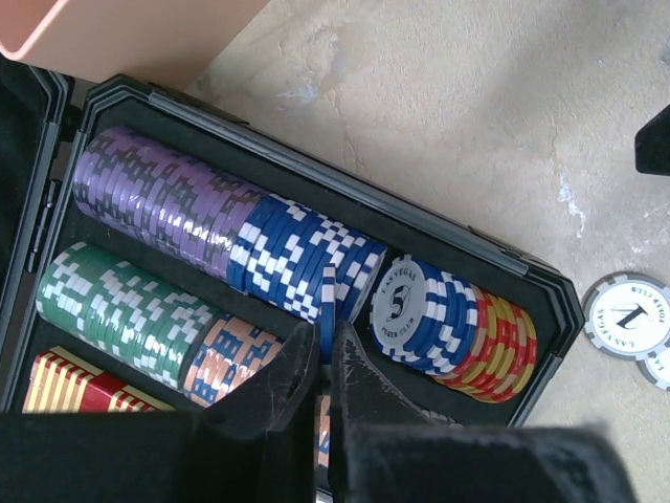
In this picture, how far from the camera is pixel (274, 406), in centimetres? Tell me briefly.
Measured from the camera, pixel (274, 406) is 8.0 centimetres away.
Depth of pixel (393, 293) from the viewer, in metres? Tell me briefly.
The distance from the camera to pixel (393, 293) is 0.159 metres.
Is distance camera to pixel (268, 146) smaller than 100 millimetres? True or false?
False
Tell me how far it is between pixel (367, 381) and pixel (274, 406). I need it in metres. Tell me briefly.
The Euclidean distance from pixel (367, 381) to pixel (274, 406) measures 0.021 metres.
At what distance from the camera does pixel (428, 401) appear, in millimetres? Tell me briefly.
The distance from the camera to pixel (428, 401) is 172 millimetres.
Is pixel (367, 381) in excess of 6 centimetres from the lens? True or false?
True
